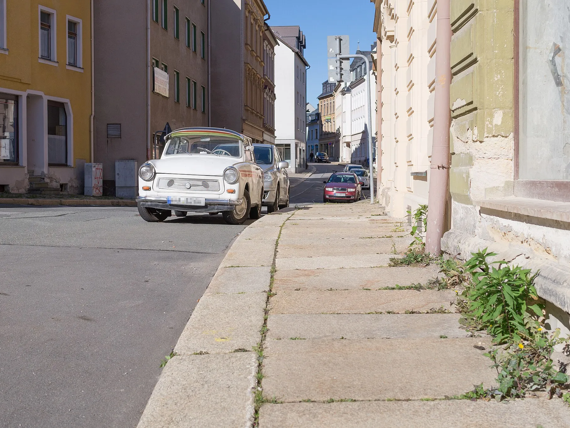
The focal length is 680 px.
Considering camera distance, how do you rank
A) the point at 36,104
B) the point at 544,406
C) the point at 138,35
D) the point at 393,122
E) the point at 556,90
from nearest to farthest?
the point at 544,406, the point at 556,90, the point at 393,122, the point at 36,104, the point at 138,35

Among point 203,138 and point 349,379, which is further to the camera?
point 203,138

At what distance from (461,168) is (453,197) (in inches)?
14.9

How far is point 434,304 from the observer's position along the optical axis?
4970 mm

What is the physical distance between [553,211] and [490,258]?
1049 mm

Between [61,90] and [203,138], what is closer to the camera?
[203,138]

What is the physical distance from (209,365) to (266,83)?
180 ft

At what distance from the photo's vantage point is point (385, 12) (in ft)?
54.9

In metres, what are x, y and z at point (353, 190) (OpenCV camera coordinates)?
(3.08, -1.04, 30.49)

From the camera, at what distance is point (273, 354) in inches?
151

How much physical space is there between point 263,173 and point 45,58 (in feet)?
39.7

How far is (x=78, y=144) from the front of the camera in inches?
1003

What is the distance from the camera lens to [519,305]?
390cm

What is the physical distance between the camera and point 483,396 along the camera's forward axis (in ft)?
10.4

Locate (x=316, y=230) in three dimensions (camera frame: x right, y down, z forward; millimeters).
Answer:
(474, 258, 10379)

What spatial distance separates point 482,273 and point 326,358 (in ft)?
3.63

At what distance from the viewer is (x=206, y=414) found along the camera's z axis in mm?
3011

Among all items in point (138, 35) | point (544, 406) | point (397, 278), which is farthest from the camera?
point (138, 35)

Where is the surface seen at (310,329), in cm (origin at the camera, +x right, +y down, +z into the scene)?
(16, 74, 438)

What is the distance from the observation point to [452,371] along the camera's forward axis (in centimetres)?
351

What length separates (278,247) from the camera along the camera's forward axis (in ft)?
27.5

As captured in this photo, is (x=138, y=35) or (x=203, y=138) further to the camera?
(x=138, y=35)

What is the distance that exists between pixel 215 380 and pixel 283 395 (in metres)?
0.39
